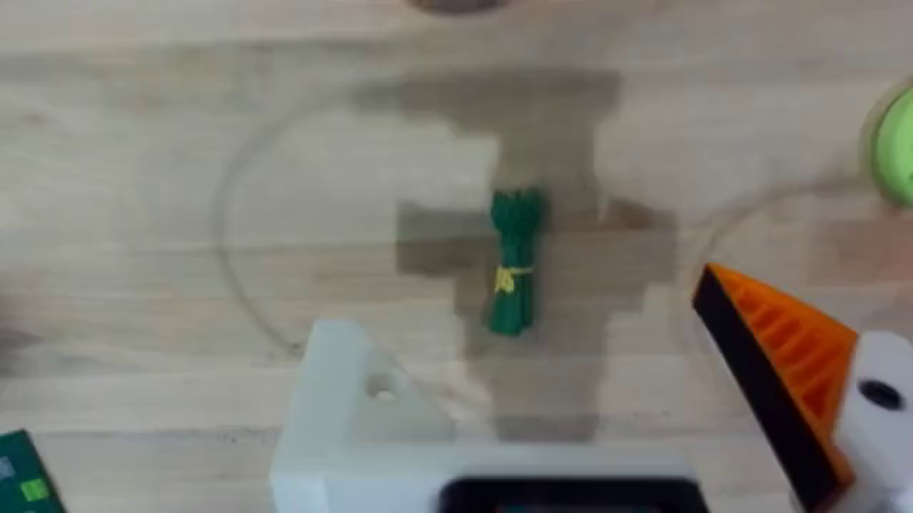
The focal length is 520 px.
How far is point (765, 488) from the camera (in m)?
0.388
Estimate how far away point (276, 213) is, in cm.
35.7
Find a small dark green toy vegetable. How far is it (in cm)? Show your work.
Location: (515, 262)
Endpoints: (515, 335), (519, 189)
Size in the image = √((519 − 515)² + (335 − 189)²) = 146 px
True size ≈ 9.6 cm
Distance from the camera = focal length × true size / size in the image = 520 × 9.6 / 146 = 34.2 cm
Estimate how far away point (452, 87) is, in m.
0.341
